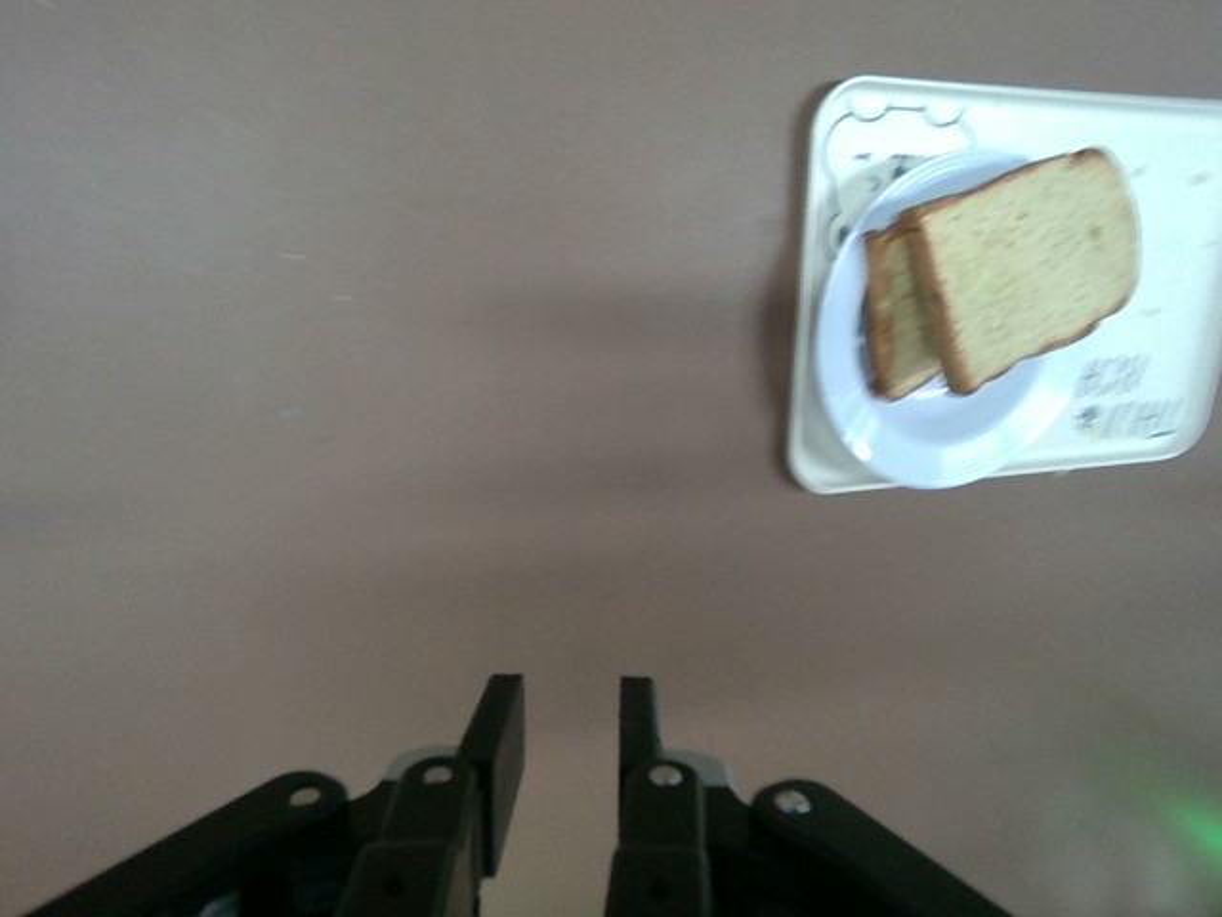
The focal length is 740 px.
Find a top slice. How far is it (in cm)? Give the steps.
Position in the image: (1024, 258)
Opposite edges: (998, 180), (1060, 344)
Apparent size = sqrt((1060 - 998)^2 + (344 - 180)^2) = 175 px
Real size ≈ 10.8 cm
Depth = focal length * real size / apparent size = 740 * 10.8 / 175 = 45.7 cm
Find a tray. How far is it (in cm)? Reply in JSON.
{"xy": [1152, 362], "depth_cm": 58.4}
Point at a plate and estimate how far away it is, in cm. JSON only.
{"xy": [936, 438], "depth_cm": 53.4}
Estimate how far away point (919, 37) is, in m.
0.46
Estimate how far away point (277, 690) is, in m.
0.46
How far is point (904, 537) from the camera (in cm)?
56.2
